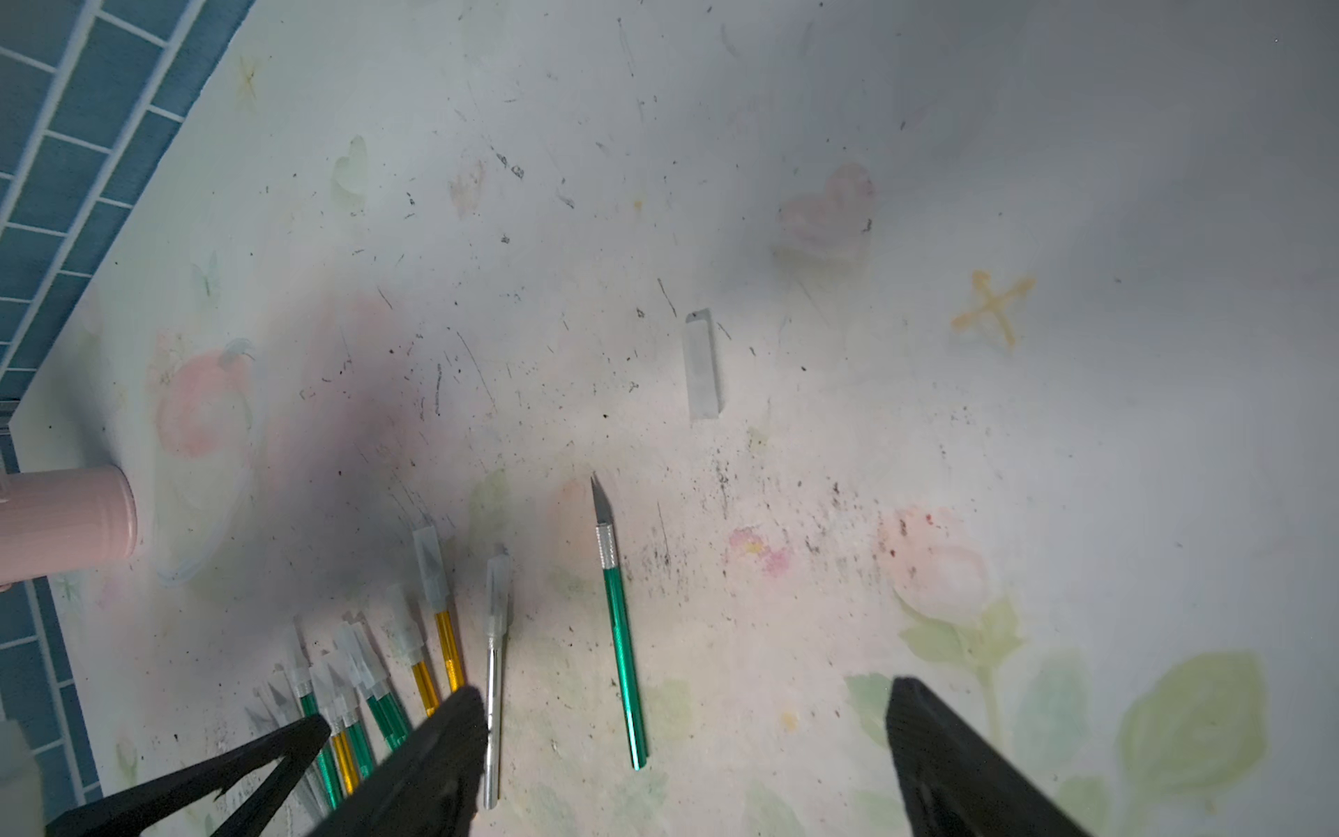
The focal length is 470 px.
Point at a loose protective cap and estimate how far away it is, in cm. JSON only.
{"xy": [704, 366], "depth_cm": 20.9}
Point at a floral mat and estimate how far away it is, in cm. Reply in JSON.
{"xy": [1086, 434], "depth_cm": 16.1}
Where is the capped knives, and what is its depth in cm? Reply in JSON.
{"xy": [448, 655], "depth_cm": 28.8}
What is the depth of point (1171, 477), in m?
0.153
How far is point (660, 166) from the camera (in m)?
0.216
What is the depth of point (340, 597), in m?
0.336
